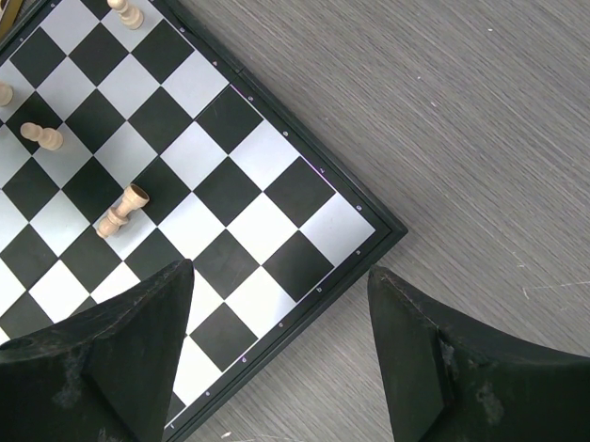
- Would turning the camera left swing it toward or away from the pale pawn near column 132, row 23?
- toward
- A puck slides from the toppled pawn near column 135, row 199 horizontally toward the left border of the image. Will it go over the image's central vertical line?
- no
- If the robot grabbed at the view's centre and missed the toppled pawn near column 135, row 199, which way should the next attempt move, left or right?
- left
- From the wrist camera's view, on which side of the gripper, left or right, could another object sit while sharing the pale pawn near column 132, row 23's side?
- left
